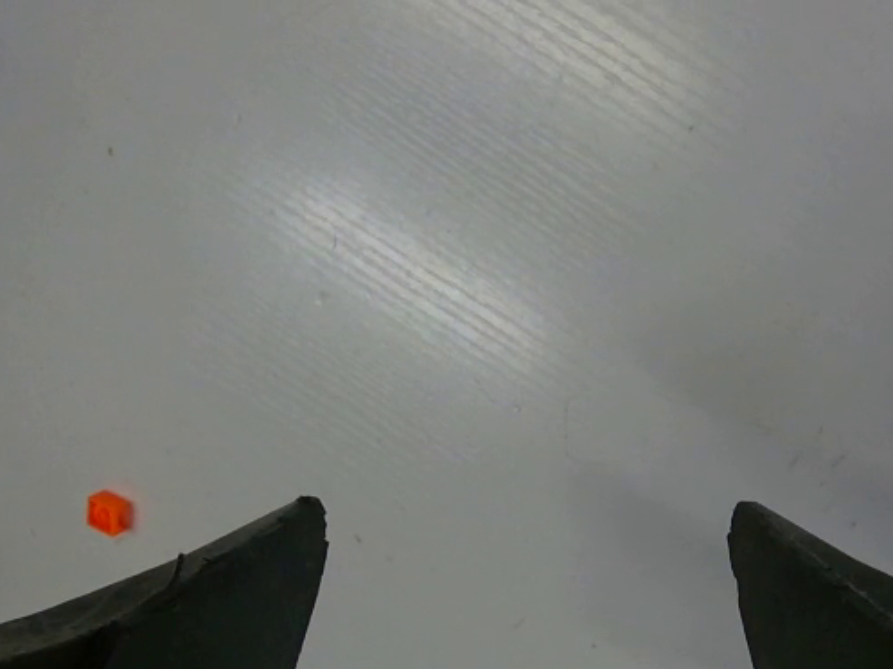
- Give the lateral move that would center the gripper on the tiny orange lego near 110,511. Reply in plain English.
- Roughly 7.9 inches to the left for the tiny orange lego near 110,511.
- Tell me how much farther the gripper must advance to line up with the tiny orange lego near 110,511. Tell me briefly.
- Around 3.8 inches to go.
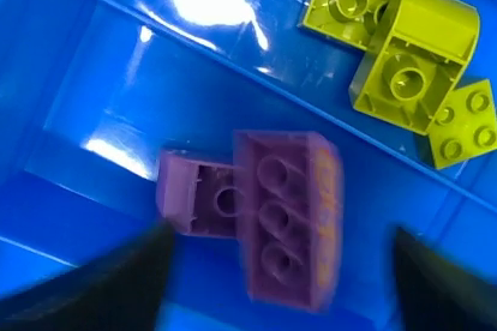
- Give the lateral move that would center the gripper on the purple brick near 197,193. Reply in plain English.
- Roughly 1.4 inches to the left for the purple brick near 197,193.
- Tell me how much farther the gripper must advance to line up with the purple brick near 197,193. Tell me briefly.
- Around 1.2 inches to go.
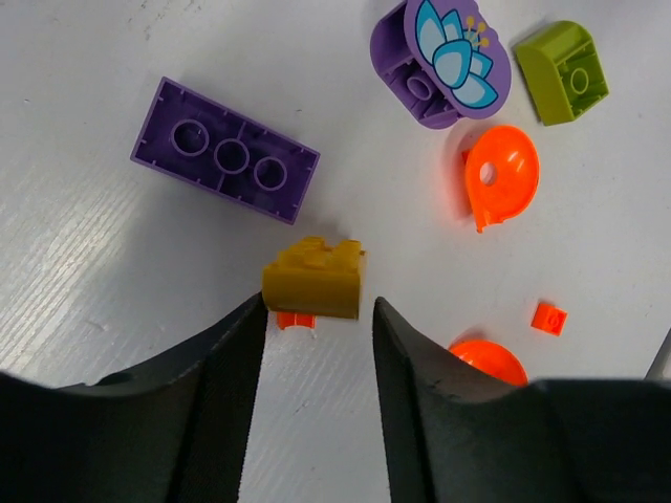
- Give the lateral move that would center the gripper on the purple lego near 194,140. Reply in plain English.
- Roughly 1.8 inches to the left for the purple lego near 194,140.
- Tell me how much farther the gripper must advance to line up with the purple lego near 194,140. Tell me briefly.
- Around 1.8 inches to go.
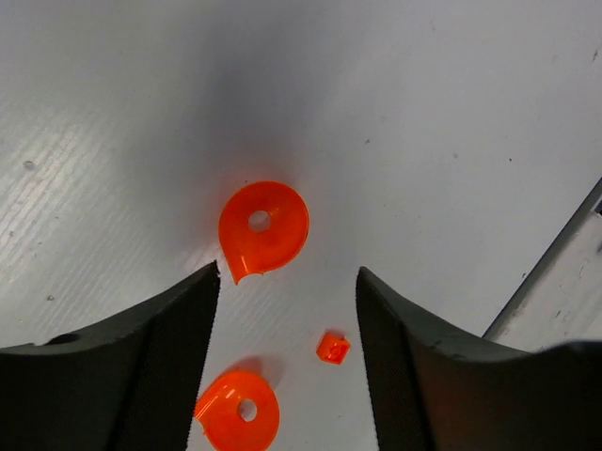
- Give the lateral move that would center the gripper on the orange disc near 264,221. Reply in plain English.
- Roughly 0.5 inches to the left for the orange disc near 264,221.
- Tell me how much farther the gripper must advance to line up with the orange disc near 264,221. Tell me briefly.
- Around 1.9 inches to go.
